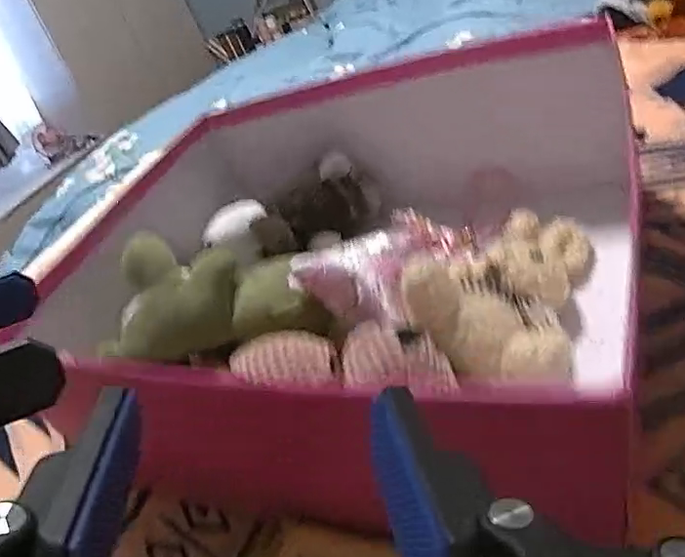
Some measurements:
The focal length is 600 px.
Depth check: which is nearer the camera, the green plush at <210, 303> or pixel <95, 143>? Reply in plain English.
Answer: It looks like the green plush at <210, 303> is nearer.
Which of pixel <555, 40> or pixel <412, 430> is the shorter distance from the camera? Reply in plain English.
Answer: Should be pixel <412, 430>.
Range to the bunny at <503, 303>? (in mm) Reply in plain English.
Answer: The camera is 250 millimeters from the bunny at <503, 303>.
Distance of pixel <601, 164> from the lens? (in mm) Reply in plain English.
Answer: About 321 millimeters.
